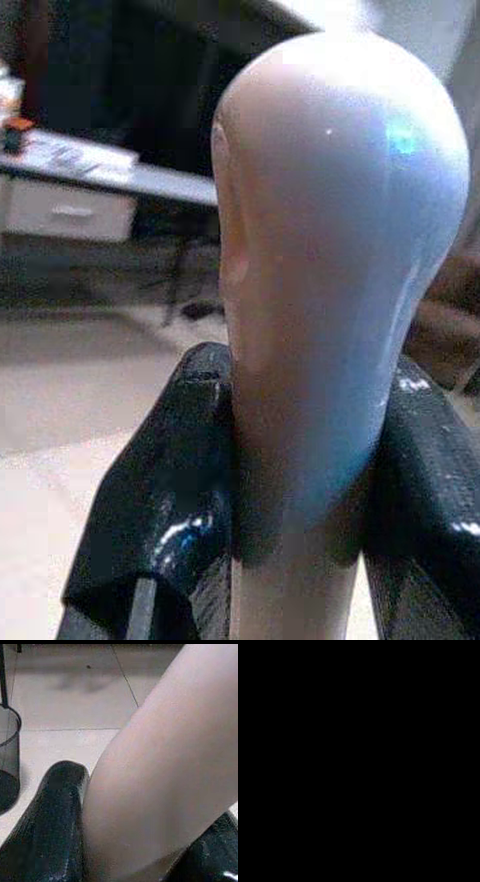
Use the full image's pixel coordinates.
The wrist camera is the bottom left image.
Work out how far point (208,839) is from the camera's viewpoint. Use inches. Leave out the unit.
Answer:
2.5
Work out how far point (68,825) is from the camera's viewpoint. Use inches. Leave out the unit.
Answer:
2.2
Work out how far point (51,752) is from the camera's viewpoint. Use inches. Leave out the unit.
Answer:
45.1
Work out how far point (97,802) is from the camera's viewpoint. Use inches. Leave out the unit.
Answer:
2.5
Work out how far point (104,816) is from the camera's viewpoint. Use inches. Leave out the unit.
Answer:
2.5
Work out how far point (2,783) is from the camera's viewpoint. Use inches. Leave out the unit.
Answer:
34.2
